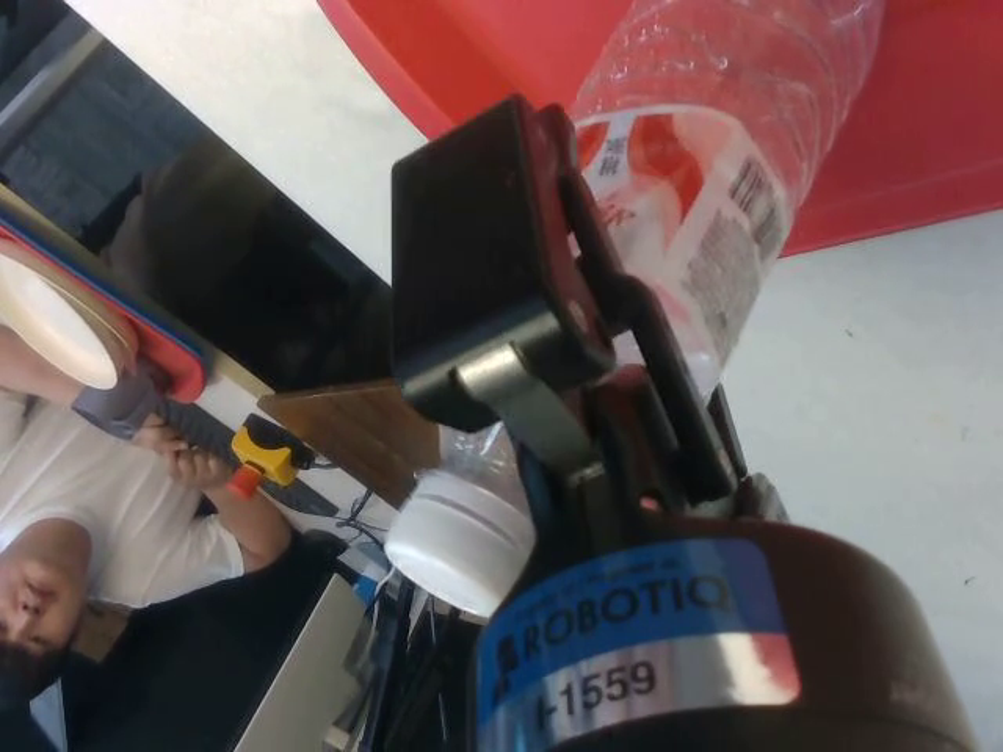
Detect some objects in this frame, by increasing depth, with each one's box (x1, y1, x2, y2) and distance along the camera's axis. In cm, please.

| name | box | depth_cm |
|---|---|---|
| red tray | [320, 0, 1003, 254] | 33.9 |
| brown wooden board | [259, 381, 439, 508] | 104.2 |
| red tray | [0, 201, 210, 403] | 114.3 |
| white bowl | [0, 238, 136, 389] | 116.6 |

